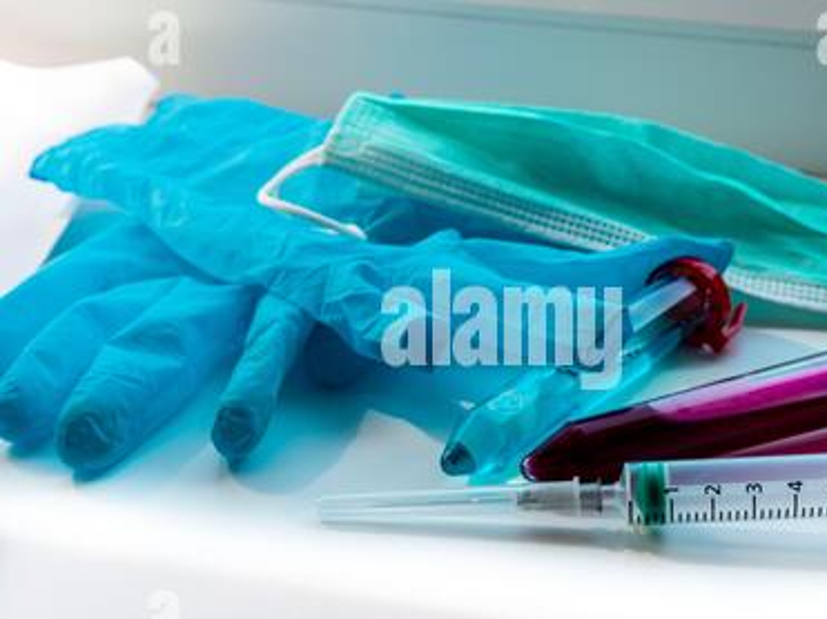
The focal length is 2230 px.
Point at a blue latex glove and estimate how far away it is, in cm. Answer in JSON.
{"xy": [308, 259], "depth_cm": 50.2}
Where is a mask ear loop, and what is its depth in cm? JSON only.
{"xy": [295, 208], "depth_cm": 52.9}
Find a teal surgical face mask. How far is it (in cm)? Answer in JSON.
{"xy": [643, 201], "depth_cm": 55.5}
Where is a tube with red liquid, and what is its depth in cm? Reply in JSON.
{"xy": [759, 406], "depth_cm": 47.2}
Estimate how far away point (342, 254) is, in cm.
50.3
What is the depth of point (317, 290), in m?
0.49
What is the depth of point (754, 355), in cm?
52.3
